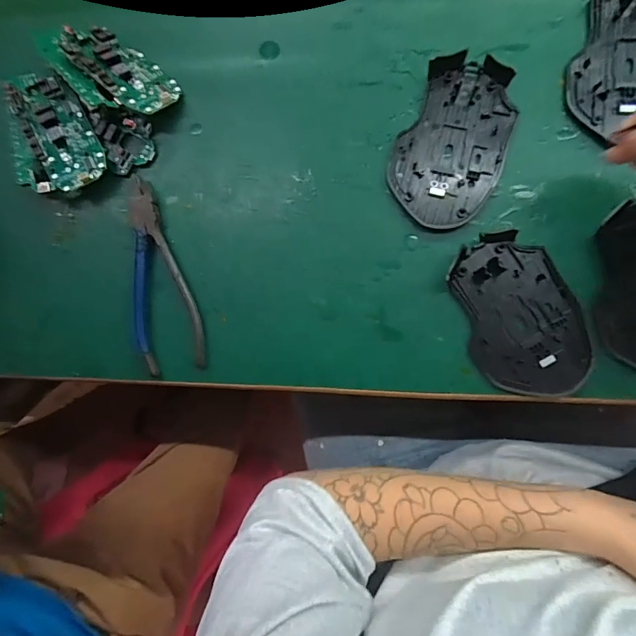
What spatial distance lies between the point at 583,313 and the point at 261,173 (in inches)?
9.73

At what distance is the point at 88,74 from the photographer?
28.9 centimetres

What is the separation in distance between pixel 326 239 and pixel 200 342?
122 mm

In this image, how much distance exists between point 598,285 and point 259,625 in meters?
0.289

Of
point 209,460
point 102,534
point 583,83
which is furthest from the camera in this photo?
point 209,460

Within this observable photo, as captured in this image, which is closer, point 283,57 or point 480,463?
point 283,57

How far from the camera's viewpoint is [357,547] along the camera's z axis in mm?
277

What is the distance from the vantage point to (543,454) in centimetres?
35.0

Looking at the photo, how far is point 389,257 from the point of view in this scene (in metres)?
0.284

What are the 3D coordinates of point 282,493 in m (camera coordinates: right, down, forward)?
(-0.026, 0.131, 0.295)

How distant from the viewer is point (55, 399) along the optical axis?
0.477 metres

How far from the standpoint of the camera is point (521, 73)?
0.891ft

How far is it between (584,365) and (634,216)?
102 millimetres

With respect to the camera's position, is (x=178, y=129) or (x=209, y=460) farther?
(x=209, y=460)

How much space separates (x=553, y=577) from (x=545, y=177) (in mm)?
259

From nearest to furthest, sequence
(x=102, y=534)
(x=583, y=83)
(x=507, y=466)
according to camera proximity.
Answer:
(x=583, y=83)
(x=507, y=466)
(x=102, y=534)

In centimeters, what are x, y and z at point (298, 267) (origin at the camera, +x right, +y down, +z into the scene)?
(-1.5, -3.7, 29.3)

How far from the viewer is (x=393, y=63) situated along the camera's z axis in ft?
0.947

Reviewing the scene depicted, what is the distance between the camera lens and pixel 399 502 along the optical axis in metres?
0.282

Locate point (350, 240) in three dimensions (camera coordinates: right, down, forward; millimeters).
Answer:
(24, -57, 289)

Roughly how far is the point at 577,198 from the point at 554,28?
0.118 meters

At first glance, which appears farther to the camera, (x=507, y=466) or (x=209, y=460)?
(x=209, y=460)

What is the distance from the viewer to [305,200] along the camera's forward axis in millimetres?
294
